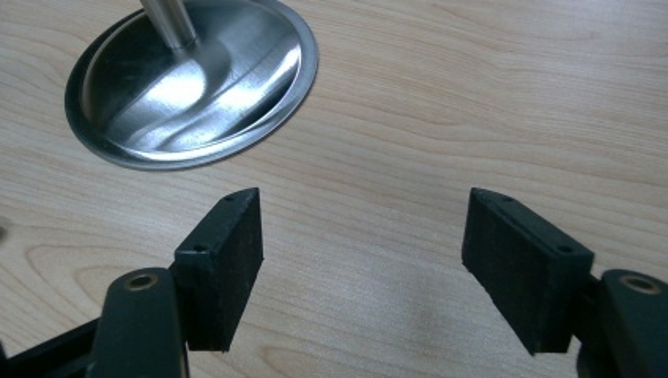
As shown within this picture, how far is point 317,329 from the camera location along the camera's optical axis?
0.428 ft

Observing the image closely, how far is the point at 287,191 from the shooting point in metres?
0.161

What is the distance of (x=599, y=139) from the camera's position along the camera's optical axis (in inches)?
6.60

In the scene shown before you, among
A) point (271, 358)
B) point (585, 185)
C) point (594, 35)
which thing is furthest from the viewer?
point (594, 35)

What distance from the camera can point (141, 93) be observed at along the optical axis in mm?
185

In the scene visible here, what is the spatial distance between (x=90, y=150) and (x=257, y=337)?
0.132m

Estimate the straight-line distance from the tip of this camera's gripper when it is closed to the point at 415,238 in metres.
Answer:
0.046

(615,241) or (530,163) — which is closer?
(615,241)

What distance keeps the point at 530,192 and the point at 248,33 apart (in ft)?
0.584

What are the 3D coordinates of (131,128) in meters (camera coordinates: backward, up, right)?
(-0.178, 0.031, -0.105)

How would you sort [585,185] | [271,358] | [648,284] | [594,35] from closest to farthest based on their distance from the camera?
[648,284], [271,358], [585,185], [594,35]

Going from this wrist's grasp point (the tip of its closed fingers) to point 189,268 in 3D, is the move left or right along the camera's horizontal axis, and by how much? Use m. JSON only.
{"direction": "left", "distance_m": 0.036}

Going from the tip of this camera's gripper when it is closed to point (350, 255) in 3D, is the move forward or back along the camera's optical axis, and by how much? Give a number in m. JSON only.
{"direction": "forward", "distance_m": 0.032}

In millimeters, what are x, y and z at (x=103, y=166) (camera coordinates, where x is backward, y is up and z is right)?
(-172, 11, -117)

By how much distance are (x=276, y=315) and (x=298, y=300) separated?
0.010 metres

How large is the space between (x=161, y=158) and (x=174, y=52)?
2.60 inches

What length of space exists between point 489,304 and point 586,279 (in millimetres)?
74

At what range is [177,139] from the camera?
6.85 inches

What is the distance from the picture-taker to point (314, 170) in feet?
0.543

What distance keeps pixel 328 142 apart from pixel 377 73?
0.056m

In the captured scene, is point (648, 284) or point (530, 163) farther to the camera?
point (530, 163)

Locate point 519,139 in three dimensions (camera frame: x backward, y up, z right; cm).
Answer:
(-17.0, 2.4, 9.2)

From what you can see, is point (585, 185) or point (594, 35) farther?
point (594, 35)

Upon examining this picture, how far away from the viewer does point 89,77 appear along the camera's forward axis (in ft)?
0.646

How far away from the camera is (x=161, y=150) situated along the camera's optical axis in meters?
0.171

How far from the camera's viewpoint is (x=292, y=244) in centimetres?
14.8

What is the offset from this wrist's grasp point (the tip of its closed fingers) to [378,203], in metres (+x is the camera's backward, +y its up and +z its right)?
(-0.043, 0.000, 0.012)
